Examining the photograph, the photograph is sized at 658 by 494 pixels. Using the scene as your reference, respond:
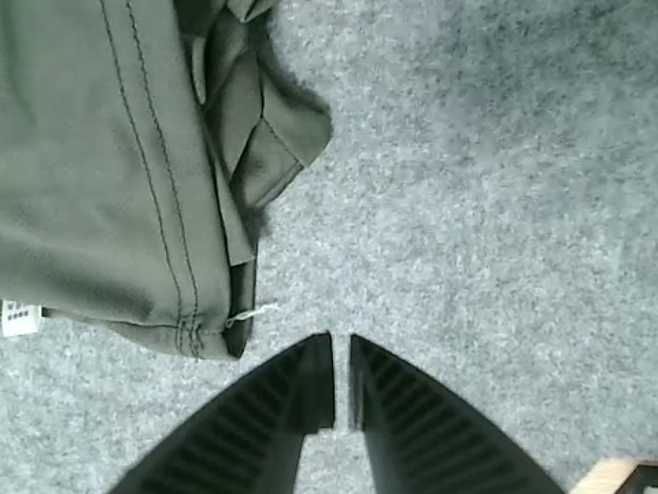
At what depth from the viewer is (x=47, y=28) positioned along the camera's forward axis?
0.529ft

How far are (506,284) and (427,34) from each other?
0.286 feet

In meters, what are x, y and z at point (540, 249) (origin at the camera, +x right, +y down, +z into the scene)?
(0.071, 0.001, 0.205)

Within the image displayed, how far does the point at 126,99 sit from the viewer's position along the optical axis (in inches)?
6.65

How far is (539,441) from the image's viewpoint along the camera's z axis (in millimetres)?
223

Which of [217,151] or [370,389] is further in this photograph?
[217,151]

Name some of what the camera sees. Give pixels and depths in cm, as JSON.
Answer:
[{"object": "crumpled olive shirt", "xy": [70, 121], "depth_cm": 17.2}]

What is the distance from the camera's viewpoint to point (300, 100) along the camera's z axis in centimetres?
20.1

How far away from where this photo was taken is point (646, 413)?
0.212m

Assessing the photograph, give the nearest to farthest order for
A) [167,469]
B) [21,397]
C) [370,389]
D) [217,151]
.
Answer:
[167,469]
[370,389]
[217,151]
[21,397]

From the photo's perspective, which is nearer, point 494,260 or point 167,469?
point 167,469

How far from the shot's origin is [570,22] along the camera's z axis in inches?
7.29

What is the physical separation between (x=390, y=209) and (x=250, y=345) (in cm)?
7.5

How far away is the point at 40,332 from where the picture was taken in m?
0.253

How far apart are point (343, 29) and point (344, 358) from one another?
116 millimetres

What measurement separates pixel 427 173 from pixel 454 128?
0.057 ft

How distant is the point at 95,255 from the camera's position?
0.669 feet

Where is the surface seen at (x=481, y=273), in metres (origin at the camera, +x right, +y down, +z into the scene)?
(0.053, 0.009, 0.211)
